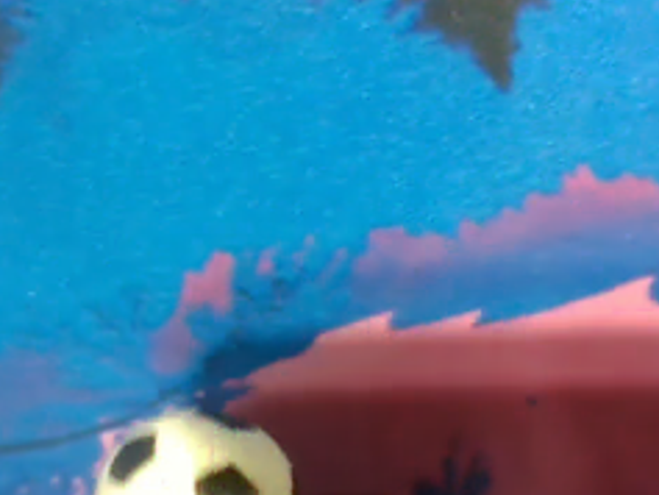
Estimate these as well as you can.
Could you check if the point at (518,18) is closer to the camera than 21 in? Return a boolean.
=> true
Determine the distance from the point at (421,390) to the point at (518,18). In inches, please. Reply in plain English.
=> They're about 2.6 in apart.
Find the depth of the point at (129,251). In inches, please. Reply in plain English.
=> Looks like 8.6 in.
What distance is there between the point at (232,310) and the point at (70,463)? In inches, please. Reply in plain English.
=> Just about 1.5 in.
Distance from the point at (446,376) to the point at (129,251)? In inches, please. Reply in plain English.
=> Around 2.3 in.
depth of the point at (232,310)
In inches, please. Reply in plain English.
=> The depth is 8.7 in.
